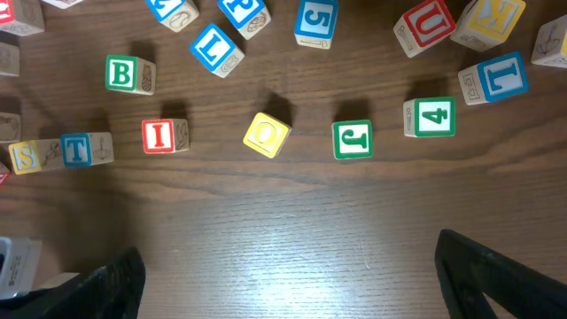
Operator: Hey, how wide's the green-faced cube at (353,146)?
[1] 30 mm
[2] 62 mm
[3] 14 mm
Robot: 1
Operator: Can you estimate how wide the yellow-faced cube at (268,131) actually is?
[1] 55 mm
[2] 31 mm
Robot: 2
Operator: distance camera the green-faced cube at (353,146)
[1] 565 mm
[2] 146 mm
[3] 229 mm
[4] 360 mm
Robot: 3
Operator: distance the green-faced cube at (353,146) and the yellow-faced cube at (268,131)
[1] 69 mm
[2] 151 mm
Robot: 1
